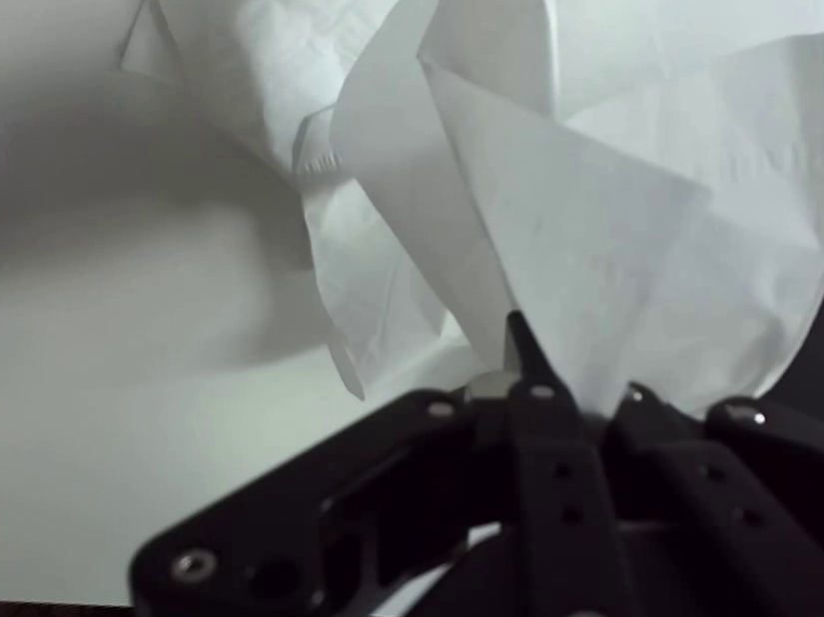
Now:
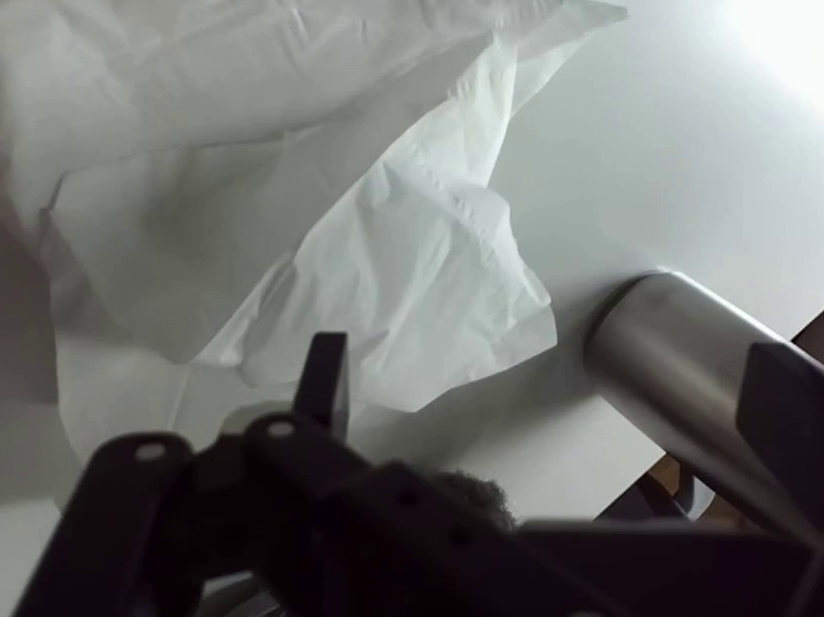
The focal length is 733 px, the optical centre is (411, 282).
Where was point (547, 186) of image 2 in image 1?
[692, 24]
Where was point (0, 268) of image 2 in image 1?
[263, 189]
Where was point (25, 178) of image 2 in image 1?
[274, 131]
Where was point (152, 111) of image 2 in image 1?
[349, 53]
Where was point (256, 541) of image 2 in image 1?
on the gripper
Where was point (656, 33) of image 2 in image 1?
out of view
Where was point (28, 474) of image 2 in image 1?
[303, 328]
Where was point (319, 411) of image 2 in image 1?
on the gripper
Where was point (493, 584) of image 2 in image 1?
on the gripper
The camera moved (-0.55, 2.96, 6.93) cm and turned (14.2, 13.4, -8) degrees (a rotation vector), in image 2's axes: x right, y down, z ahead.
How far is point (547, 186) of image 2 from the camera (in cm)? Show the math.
Match in image 1: (692, 24)
Lens distortion: small
Without the rotation = (692, 24) rotated by (-14.2, -13.4, 8) degrees = (517, 250)
Disparity in y = 250 − 186 = 64 px
Pixels from centre = 250 − 282 = -32 px
Depth = (focal length × move down − pixels from centre × move ahead) ÷ disparity = (733 × 2.96 − (-32) × 6.93) ÷ 64 = (2169.68 − (-221.76)) ÷ 64 = 2391.44 ÷ 64 = 37.4 cm
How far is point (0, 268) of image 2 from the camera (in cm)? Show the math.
Match in image 1: (263, 189)
Lens distortion: small
Without the rotation = (263, 189) rotated by (-14.2, -13.4, 8) degrees = (76, 338)
Disparity in x = 76 − 0 = 76 px
Pixels from centre = 76 − 411 = -335 px
Depth = (focal length × move right − pixels from centre × move ahead) ÷ disparity = (733 × (-0.55) − (-335) × 6.93) ÷ 76 = (-403.15 − (-2321.55)) ÷ 76 = 1918.4 ÷ 76 = 25.2 cm
